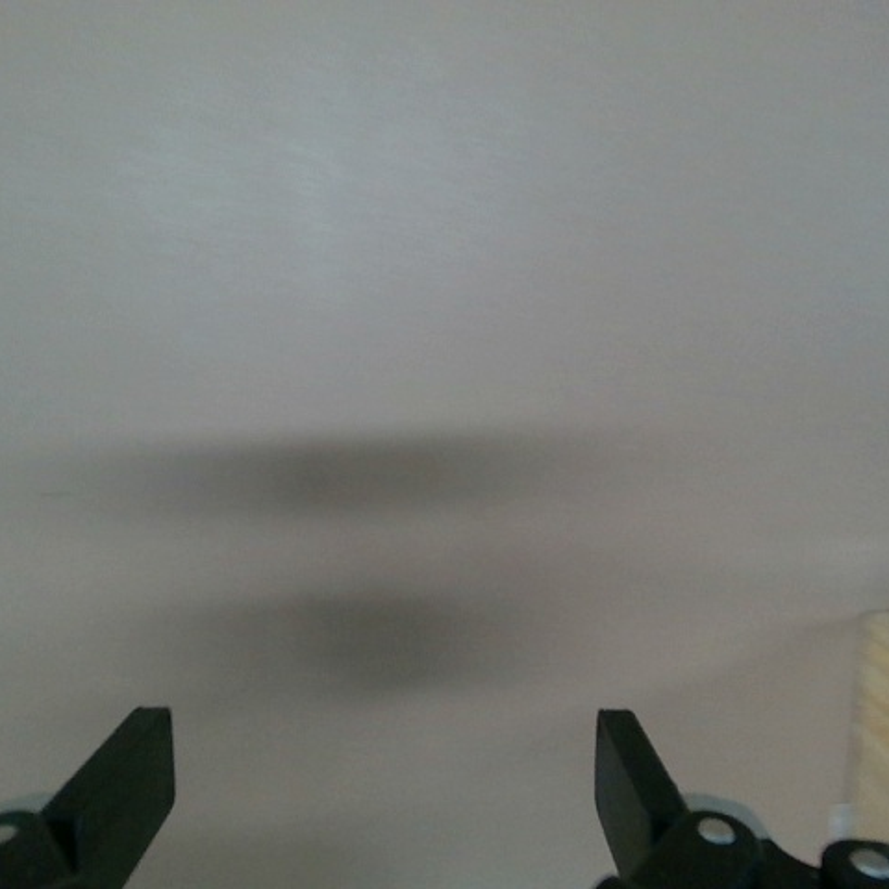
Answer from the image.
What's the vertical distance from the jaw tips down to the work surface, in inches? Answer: 5.3 in
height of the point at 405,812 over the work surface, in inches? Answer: 0.0 in
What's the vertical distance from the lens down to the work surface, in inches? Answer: 11.2 in
